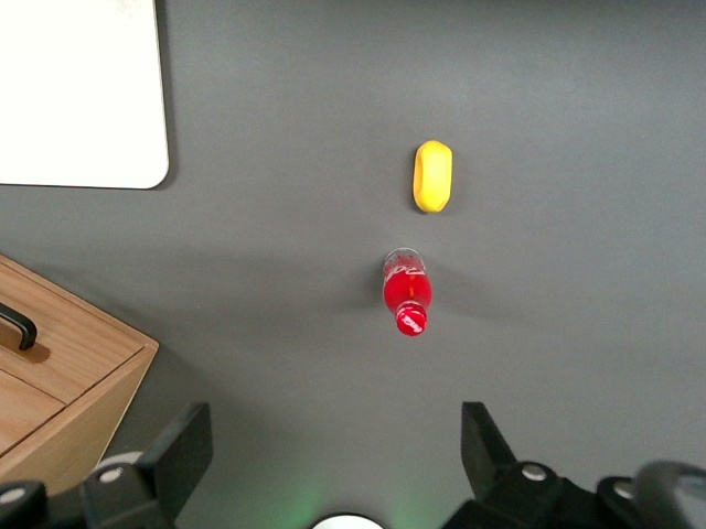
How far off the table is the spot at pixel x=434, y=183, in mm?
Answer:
Its height is 47 mm.
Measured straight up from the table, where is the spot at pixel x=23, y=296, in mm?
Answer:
It's 52 mm up.
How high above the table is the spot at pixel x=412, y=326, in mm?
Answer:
Its height is 186 mm.
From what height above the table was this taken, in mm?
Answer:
The camera is at 540 mm.
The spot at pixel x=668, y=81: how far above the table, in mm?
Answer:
Its height is 0 mm.
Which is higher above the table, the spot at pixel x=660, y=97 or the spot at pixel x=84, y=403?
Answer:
It's the spot at pixel x=84, y=403.
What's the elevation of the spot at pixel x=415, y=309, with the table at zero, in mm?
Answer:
Its height is 180 mm.
